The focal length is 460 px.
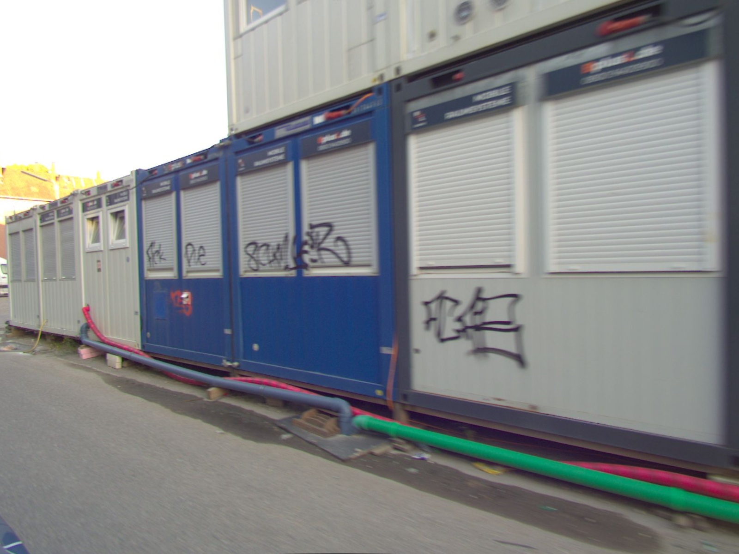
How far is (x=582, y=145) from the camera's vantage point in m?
3.19

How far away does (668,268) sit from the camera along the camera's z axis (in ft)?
9.62

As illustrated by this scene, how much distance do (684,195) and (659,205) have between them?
13cm

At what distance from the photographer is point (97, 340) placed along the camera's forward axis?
8.01 metres

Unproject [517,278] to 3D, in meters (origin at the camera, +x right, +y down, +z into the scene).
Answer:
(1.09, 0.01, 3.47)

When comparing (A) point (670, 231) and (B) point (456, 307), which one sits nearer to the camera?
(A) point (670, 231)

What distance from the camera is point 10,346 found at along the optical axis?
32.6 ft

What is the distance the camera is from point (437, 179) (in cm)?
383

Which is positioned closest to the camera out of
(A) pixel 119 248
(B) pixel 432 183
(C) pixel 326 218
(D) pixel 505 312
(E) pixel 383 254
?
(D) pixel 505 312

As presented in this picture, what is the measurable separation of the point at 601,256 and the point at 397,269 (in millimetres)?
1591

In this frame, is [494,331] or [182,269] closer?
[494,331]

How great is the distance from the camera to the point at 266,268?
5196mm

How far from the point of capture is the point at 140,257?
6944 millimetres

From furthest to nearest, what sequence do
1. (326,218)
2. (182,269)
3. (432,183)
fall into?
(182,269) > (326,218) > (432,183)

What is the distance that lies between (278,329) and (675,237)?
3.65m

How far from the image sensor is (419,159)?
3.93 meters

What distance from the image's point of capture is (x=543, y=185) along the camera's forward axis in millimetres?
3339

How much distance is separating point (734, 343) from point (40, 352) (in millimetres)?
11100

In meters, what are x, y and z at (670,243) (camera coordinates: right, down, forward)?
(1.81, -0.20, 2.90)

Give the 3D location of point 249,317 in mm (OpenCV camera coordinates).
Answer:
(-1433, 471, 5424)

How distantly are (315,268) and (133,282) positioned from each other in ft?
13.1

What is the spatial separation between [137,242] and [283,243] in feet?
10.9

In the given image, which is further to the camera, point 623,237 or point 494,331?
point 494,331
